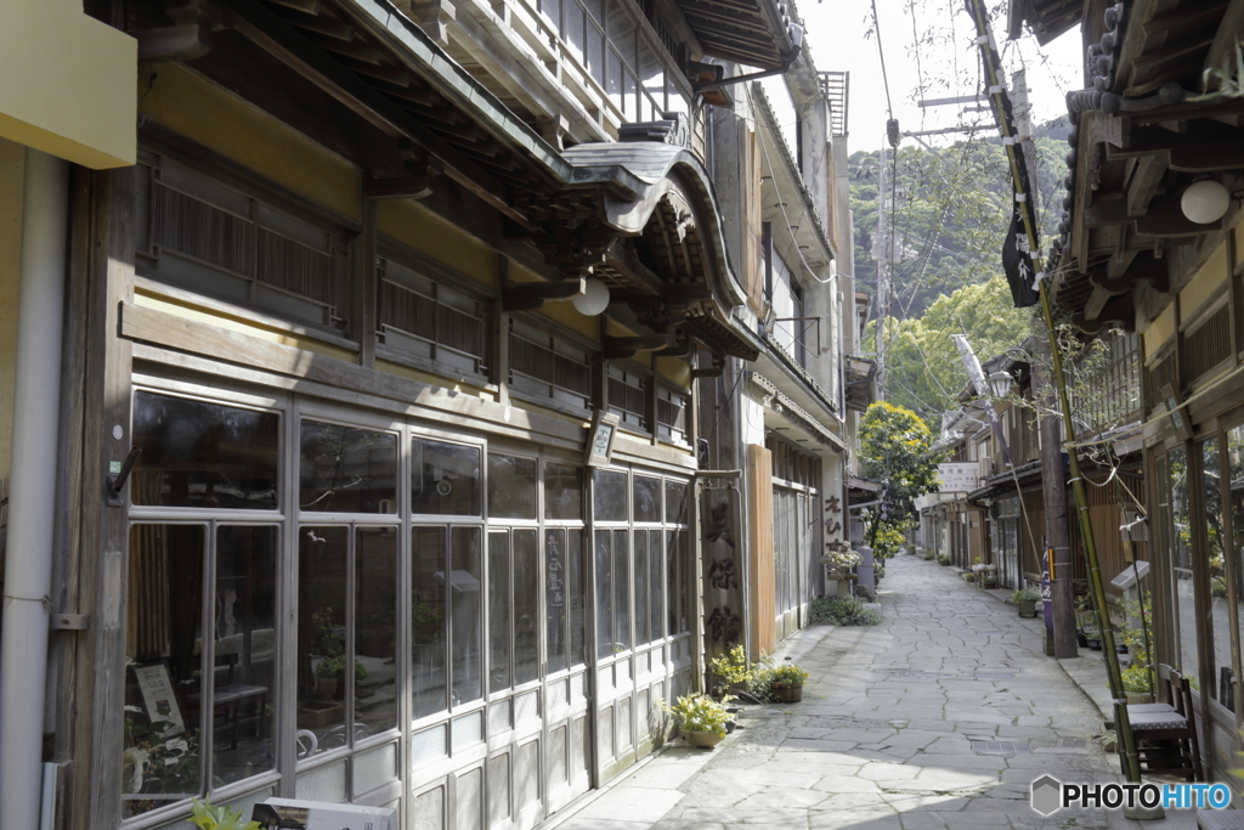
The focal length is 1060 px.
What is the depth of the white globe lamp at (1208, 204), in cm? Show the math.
Opposite edges: (1180, 202), (1229, 202)
Physical size ~ 29.1 cm
Size in pixels = 1229 - 1180 = 49 px
Distance from the camera = focal length * physical size / size in pixels = 1060 * 29.1 / 49 = 629.5 cm
